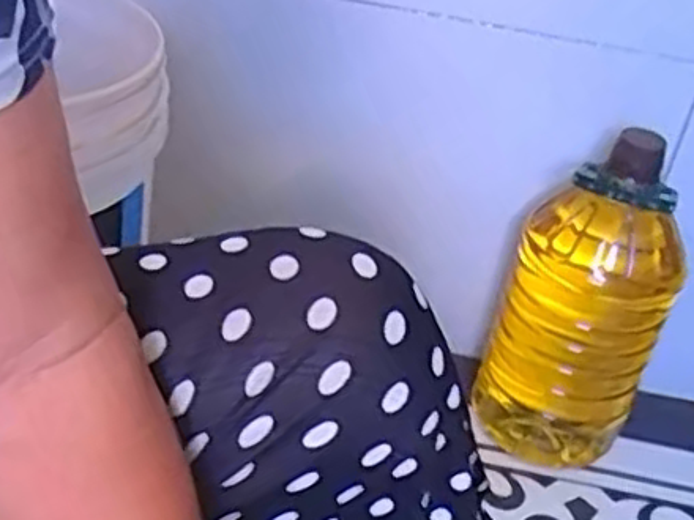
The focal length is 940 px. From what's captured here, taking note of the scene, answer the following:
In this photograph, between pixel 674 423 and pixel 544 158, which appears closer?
pixel 544 158

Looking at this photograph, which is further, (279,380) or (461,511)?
(461,511)

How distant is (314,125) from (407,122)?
0.302 feet

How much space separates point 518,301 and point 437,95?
22.0cm

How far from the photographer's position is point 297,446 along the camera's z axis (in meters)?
0.428

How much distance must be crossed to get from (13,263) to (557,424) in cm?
74.9

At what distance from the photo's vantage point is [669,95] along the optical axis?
2.921 feet

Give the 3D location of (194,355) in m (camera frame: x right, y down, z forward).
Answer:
(-0.067, 0.042, 0.412)

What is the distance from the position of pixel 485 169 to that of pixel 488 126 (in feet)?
0.141

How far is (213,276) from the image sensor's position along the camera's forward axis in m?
0.429

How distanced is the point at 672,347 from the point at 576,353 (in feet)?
1.076

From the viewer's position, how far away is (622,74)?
89.0 cm

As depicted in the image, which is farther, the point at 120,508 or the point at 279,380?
the point at 279,380

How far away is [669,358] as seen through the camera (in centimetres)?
120.1

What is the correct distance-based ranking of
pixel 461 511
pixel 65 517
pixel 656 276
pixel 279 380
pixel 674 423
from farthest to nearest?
pixel 674 423
pixel 656 276
pixel 461 511
pixel 279 380
pixel 65 517

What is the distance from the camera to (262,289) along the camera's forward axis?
427 millimetres

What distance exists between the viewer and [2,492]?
339 mm

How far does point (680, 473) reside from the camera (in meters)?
1.012

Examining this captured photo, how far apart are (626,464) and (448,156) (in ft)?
1.269

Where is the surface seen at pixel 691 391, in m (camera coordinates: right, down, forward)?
(0.425, 0.162, 1.176)

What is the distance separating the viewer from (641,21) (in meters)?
0.866

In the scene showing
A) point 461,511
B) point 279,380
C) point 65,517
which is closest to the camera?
point 65,517

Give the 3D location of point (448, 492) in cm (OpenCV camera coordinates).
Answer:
(5.6, 12.8, 51.9)
